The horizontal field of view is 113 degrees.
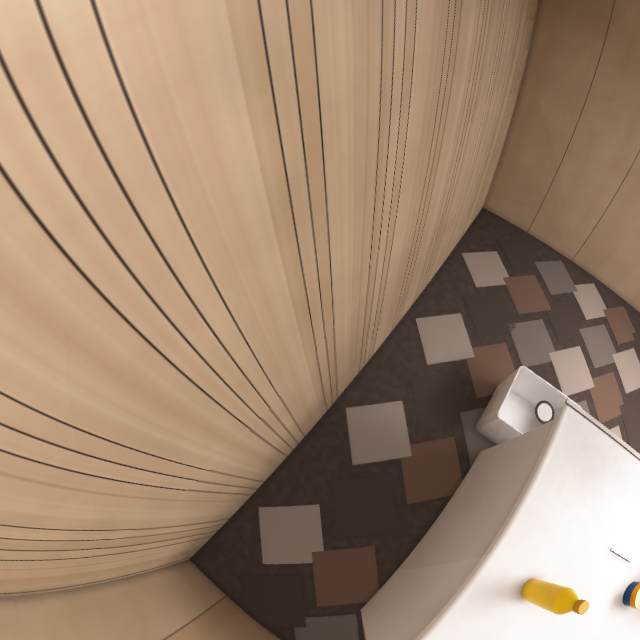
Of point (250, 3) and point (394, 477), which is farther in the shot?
point (394, 477)

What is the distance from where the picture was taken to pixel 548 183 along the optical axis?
1.788 meters

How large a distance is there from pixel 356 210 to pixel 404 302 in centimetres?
107.0

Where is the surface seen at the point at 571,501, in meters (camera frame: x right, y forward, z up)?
(0.735, 0.642, -0.531)

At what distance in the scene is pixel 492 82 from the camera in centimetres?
97.7

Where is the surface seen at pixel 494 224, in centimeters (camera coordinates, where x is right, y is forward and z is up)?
(139.6, 226.5, 76.4)

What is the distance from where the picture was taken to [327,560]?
1240 millimetres

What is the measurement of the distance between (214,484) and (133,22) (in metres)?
1.139

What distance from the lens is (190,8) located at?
0.639 feet

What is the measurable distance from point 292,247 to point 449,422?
1372 millimetres

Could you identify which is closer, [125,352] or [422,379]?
[125,352]

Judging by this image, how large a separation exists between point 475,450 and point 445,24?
1750 mm

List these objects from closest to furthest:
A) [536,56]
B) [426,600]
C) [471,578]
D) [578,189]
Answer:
[471,578] → [426,600] → [536,56] → [578,189]

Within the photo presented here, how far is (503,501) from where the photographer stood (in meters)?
0.818

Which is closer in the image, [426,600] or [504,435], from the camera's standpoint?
[426,600]

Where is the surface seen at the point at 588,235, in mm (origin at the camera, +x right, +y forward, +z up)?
(2013, 1793, 633)

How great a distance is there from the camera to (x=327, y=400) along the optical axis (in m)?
1.515

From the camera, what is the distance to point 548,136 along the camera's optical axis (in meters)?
1.543

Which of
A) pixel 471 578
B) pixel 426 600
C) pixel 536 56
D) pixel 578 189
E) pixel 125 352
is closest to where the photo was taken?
pixel 125 352

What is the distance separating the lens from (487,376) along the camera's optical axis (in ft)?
5.422

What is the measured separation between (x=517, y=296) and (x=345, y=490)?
1630 mm

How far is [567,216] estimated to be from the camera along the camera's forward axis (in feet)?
6.037

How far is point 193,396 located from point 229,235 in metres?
0.330
